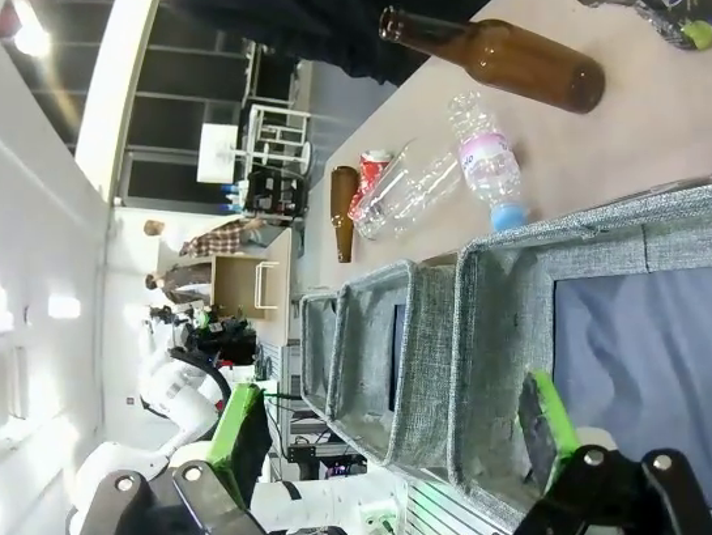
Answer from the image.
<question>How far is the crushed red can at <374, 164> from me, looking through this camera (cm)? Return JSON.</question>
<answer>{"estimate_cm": 79.8}</answer>
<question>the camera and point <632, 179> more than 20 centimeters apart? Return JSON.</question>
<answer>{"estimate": true}</answer>
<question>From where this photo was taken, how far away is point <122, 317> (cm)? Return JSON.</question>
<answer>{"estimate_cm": 504.8}</answer>
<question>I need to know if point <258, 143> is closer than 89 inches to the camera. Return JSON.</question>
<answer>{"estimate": false}</answer>
